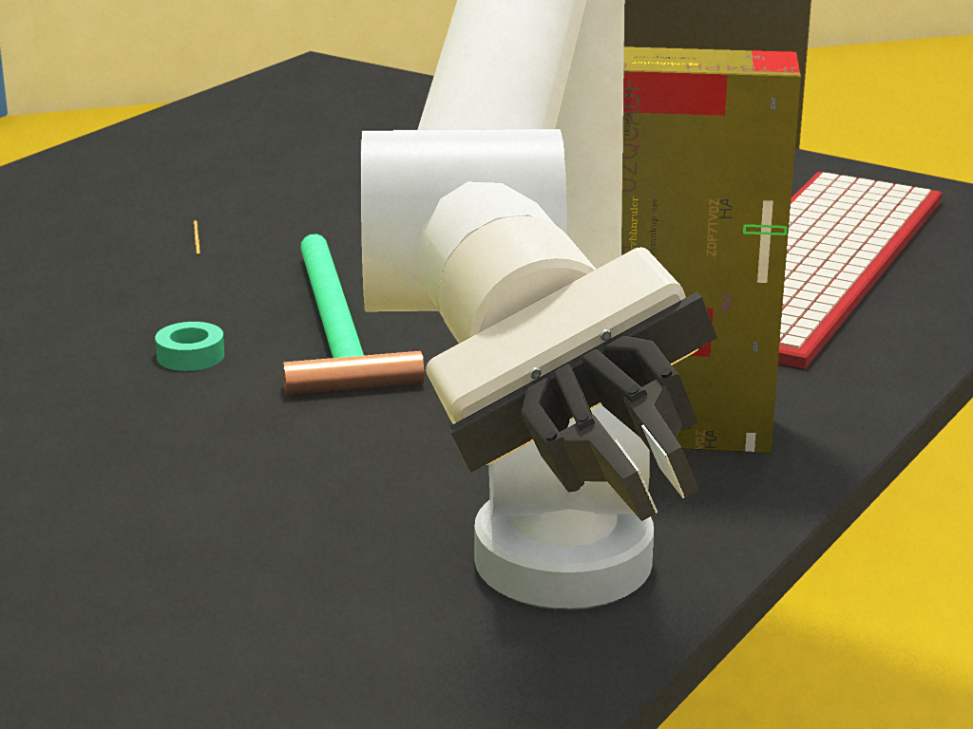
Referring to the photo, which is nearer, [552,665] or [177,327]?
[552,665]

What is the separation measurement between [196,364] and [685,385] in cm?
40.9

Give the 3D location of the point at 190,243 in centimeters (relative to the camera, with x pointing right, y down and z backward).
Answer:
(-28.2, -11.5, -176.4)

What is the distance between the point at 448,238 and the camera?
0.862 metres

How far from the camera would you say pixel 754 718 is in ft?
7.797

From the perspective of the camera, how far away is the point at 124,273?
169.6 centimetres

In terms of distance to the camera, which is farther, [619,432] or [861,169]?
[861,169]

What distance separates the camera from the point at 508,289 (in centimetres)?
81.2

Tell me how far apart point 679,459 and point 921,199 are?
1180 millimetres

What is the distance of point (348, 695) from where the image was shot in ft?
3.648

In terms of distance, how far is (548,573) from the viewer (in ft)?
3.875

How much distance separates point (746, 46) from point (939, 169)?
1.514 meters

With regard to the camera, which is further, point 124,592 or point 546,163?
point 124,592

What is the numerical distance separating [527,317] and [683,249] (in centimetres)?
53.4

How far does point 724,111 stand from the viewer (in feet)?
4.193

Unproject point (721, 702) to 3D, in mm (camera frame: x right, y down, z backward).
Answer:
(305, 440, -2406)

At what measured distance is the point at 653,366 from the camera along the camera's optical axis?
0.759 metres
